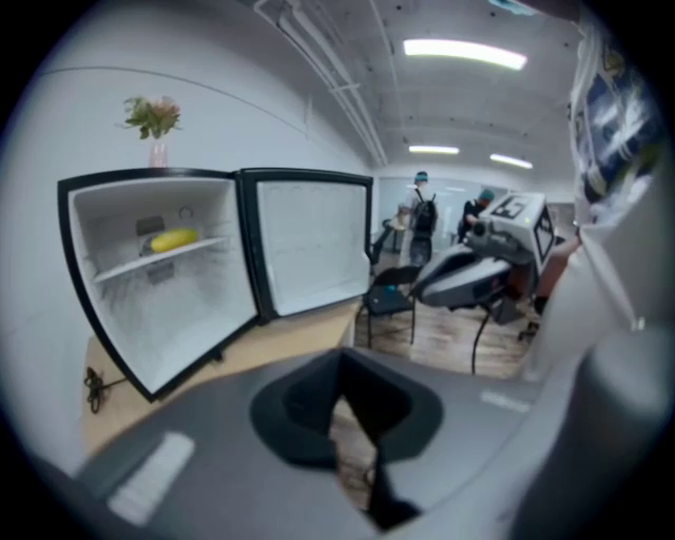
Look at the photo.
(1) So how far away from us is the surface at [208, 179] in this picture?
Solution: About 11.2 inches from the camera.
(2) How much distance lies between the surface at [315, 231] and the surface at [238, 212], point to point?
Solution: About 9.0 inches apart.
(3) What's the spatial distance between the surface at [259, 199] and the surface at [199, 261]?
Solution: ~13.1 inches
(4) I want to know how far the surface at [258, 285] is from the camera.
Solution: Maybe 17.3 inches.
(5) Quick sanity check: the surface at [199, 261] more than 10 inches out from the camera?
Solution: Yes.
(6) Give me the depth of the surface at [312, 265].
Solution: About 20.0 inches.
